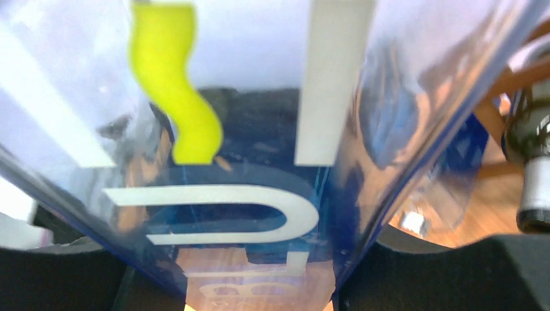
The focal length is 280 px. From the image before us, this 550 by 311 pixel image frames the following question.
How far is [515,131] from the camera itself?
0.902 ft

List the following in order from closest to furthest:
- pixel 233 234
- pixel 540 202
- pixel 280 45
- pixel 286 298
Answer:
pixel 280 45
pixel 233 234
pixel 286 298
pixel 540 202

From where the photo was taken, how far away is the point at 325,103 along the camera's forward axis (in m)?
0.048

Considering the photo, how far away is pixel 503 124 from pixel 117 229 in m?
0.387

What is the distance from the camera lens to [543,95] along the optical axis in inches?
10.62

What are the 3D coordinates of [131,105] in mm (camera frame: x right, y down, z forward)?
(-24, -8, 47)

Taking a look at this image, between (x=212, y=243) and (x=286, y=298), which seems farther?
(x=286, y=298)

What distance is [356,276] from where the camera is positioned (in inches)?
3.22

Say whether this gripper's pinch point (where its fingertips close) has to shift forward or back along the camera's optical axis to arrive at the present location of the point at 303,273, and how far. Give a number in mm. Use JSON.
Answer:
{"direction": "back", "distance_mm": 71}

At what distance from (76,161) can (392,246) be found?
7.2 centimetres

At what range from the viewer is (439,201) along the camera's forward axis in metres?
0.317

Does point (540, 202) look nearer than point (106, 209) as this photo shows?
No

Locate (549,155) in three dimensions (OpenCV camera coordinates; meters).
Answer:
(0.242, 0.001, 0.242)

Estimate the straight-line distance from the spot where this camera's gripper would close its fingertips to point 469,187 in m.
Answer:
0.305

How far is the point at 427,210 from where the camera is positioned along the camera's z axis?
0.310 metres

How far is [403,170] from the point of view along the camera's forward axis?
5.6 cm

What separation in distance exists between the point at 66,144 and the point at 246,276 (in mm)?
55

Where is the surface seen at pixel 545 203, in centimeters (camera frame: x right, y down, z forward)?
(20.7, 3.8, 20.9)

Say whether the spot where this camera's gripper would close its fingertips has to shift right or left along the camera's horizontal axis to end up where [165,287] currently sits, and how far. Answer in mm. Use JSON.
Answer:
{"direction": "left", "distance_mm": 28}

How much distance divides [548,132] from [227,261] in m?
0.318

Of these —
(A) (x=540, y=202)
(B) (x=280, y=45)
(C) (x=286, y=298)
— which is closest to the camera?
(B) (x=280, y=45)

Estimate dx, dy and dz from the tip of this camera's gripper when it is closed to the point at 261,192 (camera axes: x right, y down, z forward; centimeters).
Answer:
(0.4, -1.2, -9.3)

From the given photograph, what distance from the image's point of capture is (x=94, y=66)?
0.043 m

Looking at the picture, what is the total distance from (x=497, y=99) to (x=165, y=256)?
37.7 centimetres

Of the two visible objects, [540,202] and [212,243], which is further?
[540,202]

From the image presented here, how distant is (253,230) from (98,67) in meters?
0.043

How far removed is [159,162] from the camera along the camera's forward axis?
5.2 centimetres
